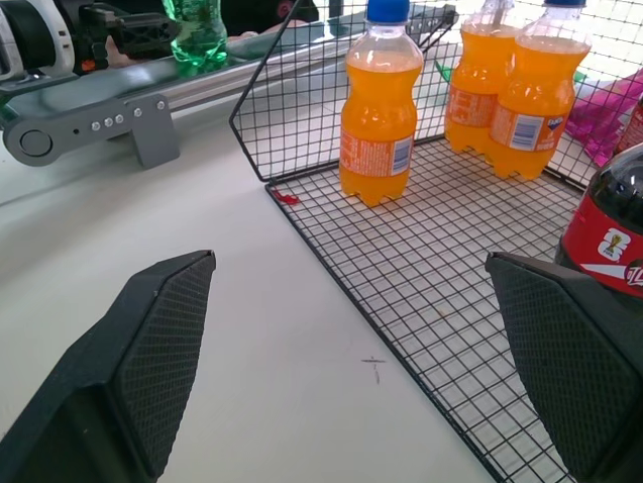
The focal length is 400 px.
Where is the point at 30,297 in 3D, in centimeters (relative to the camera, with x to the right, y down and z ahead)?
(-20.5, 4.0, 27.4)

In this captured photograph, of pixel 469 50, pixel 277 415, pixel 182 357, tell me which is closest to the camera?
pixel 182 357

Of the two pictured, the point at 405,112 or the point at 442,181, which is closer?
the point at 405,112

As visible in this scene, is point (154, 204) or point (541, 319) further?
point (154, 204)

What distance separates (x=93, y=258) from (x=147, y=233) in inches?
1.76

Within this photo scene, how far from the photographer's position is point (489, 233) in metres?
0.33

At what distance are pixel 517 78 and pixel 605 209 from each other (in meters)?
0.20

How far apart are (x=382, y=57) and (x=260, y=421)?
0.25 metres

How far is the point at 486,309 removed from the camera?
0.27 metres

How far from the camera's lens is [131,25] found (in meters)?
0.33

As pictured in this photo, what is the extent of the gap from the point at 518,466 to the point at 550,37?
31.1 cm

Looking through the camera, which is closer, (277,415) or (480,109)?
(277,415)

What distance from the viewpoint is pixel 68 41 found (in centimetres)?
30.9

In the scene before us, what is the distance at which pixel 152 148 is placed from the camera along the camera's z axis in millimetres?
401

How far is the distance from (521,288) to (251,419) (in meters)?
0.17

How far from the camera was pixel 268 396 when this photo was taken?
0.720 feet

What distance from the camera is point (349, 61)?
0.30 metres

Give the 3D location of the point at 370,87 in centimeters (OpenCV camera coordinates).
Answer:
(3.7, -11.4, 29.3)

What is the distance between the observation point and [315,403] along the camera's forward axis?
21.7cm

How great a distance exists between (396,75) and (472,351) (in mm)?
196

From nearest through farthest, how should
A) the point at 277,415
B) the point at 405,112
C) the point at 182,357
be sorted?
the point at 182,357 < the point at 277,415 < the point at 405,112

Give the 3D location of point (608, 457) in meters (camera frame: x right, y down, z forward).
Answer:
(0.046, 0.034, 0.063)

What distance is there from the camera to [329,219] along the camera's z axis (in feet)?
1.12
